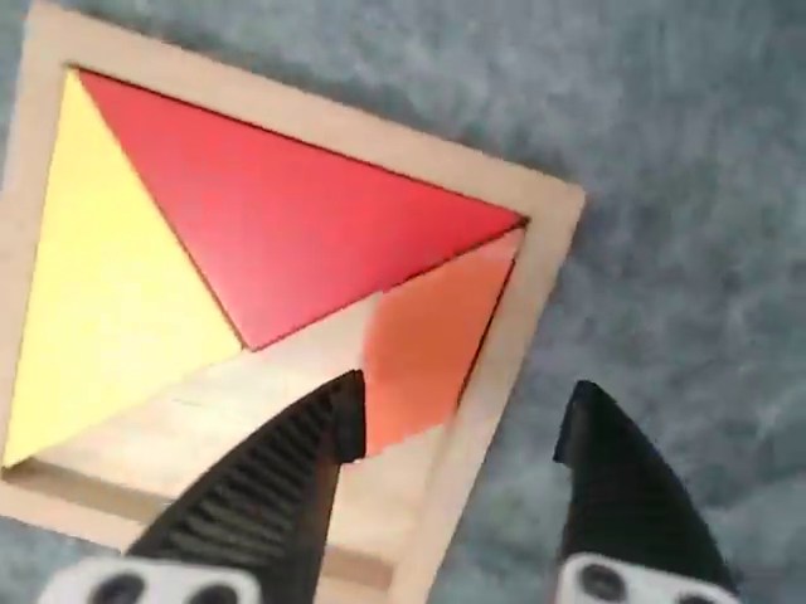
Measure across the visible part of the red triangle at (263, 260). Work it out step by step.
Actual size ≈ 4.5 cm
Edges: (239, 334), (302, 143)
Size in pixels = √((302 − 239)² + (334 − 143)²) = 201 px
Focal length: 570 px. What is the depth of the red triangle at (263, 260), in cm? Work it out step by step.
Distance from the camera = focal length × actual size / size in pixels = 570 × 4.5 / 201 = 12.8 cm
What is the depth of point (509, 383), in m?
0.134
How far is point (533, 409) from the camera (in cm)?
14.6
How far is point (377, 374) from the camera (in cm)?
13.2
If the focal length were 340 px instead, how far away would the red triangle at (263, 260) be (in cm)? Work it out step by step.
Distance from the camera = focal length × actual size / size in pixels = 340 × 4.5 / 201 = 7.6 cm
